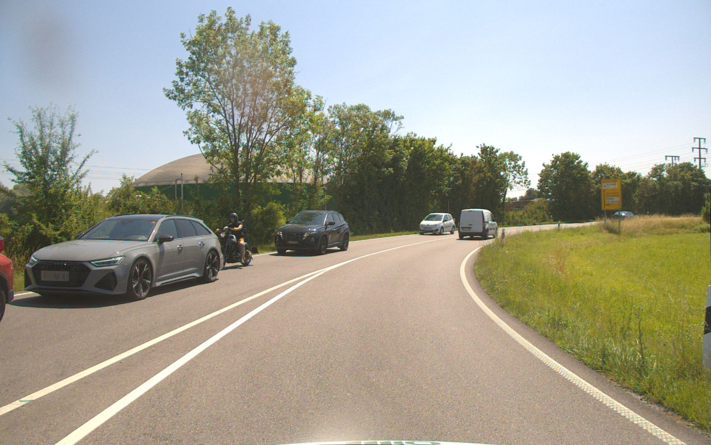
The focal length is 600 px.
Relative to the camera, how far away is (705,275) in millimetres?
20023

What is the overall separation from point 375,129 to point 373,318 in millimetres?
34579

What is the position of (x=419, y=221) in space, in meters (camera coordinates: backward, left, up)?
(-48.93, -4.78, -0.25)

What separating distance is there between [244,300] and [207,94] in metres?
19.9

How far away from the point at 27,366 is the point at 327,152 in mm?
29811

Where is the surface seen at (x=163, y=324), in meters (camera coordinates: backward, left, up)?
(-8.31, 2.75, -1.40)

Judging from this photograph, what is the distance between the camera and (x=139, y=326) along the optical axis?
7946 millimetres

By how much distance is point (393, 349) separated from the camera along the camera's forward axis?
6944mm

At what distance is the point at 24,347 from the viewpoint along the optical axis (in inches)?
266

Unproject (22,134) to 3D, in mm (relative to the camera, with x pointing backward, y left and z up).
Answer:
(-16305, 9238, 2190)

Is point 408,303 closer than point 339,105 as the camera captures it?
Yes

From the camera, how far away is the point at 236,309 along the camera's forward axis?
9.66m

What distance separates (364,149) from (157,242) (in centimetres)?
3113

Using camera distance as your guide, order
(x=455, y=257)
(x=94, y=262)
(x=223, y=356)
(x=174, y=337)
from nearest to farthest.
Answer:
(x=223, y=356), (x=174, y=337), (x=94, y=262), (x=455, y=257)

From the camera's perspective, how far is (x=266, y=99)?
98.7 ft

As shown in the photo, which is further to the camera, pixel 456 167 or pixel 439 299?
pixel 456 167

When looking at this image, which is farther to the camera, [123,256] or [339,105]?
[339,105]

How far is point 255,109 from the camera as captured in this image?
26.7m

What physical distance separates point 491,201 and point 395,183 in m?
21.5

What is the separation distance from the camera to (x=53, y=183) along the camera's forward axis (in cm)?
1714

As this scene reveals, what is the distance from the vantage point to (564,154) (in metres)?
78.7

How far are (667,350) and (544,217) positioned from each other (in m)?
70.9

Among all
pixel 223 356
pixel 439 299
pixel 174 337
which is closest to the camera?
pixel 223 356
